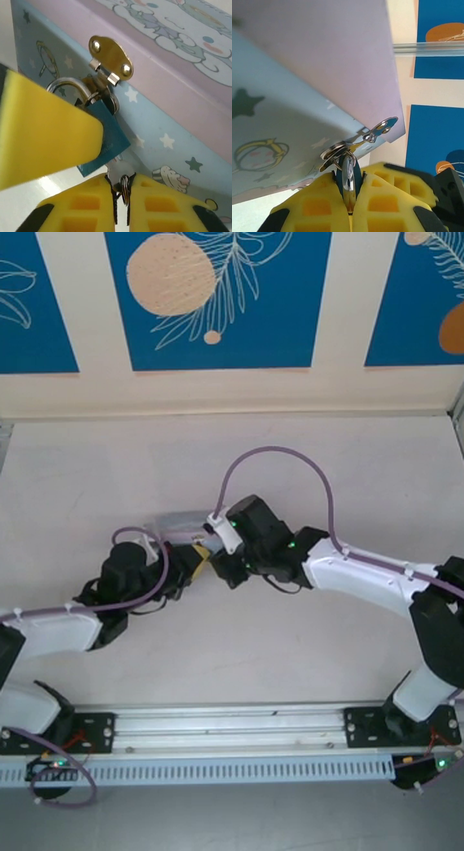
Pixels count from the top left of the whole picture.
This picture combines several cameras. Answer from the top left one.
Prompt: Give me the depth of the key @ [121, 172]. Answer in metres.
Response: 0.088 metres

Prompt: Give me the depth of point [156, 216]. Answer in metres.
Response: 0.059 metres

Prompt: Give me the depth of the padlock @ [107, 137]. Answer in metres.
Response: 0.084 metres

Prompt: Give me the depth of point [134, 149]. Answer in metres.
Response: 0.096 metres

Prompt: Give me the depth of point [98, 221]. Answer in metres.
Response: 0.057 metres

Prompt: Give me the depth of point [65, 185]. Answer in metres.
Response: 0.198 metres

